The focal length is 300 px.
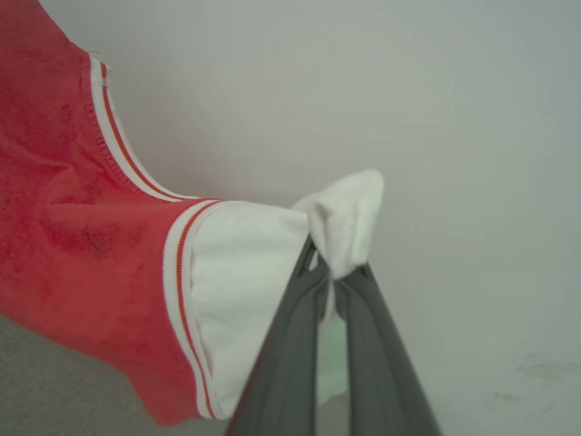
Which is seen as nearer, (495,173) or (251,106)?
(495,173)

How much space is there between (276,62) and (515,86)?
210 millimetres

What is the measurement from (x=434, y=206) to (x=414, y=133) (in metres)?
0.07

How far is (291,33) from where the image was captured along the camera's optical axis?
0.26 m

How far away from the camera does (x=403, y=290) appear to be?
12.69 inches

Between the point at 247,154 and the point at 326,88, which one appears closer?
the point at 326,88

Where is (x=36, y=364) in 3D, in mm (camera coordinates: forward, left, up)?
(271, 219, -126)

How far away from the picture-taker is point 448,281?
30.2cm

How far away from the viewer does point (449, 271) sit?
29.6 centimetres

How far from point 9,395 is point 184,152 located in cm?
25.5

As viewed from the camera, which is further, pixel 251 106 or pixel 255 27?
pixel 251 106

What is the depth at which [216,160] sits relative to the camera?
1.079ft

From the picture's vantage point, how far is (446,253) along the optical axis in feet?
0.95

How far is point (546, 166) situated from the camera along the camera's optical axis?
0.773 ft

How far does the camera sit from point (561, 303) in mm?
264

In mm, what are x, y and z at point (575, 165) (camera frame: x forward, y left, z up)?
(228, -253, 47)

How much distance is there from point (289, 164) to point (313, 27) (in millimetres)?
125

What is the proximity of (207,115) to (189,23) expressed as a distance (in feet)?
0.28

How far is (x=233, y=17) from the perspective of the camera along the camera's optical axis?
269mm

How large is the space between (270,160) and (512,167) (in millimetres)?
233

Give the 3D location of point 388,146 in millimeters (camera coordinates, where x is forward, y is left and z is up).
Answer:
(277, -94, 69)
